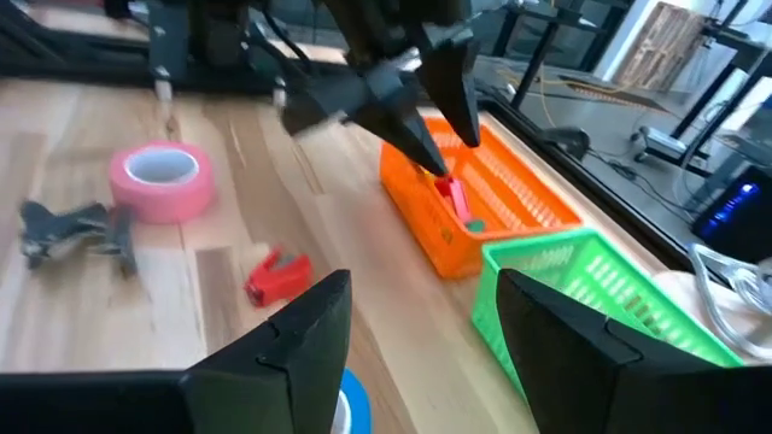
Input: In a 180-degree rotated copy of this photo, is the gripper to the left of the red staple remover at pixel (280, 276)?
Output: yes
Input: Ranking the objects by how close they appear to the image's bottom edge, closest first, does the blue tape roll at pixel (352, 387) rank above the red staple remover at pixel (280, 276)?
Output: yes
